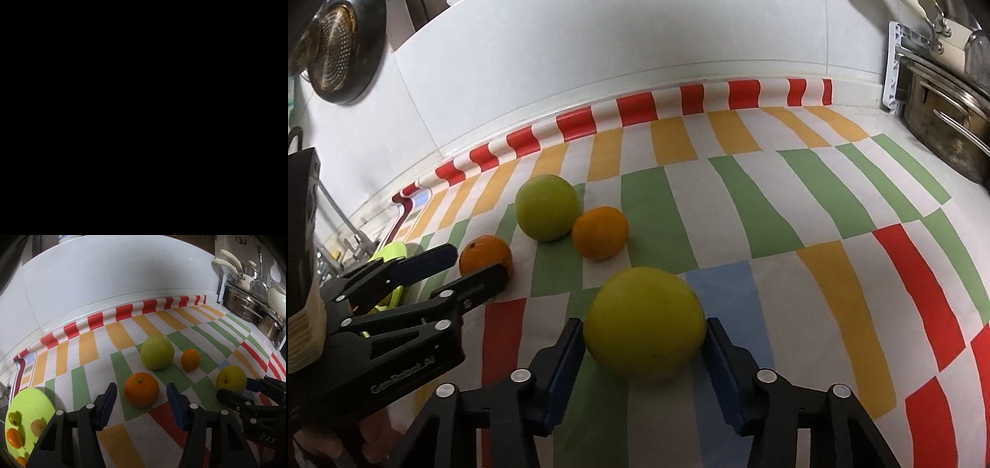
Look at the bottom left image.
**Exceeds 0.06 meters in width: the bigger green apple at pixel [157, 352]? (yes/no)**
no

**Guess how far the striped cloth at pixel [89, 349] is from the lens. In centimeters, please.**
20.2 centimeters

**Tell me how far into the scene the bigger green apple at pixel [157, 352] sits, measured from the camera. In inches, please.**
5.6 inches

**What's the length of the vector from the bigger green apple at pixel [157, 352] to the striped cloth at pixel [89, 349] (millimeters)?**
139 millimeters

